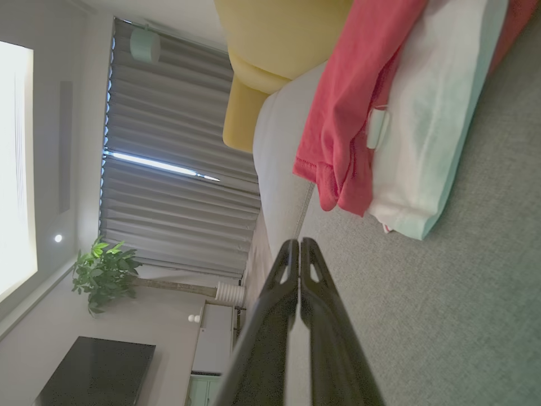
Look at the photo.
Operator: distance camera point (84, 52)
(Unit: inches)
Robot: About 126.9 inches
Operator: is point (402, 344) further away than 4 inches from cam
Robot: Yes
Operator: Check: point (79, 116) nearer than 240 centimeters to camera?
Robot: No
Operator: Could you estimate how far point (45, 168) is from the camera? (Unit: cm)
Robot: About 308.1 centimeters
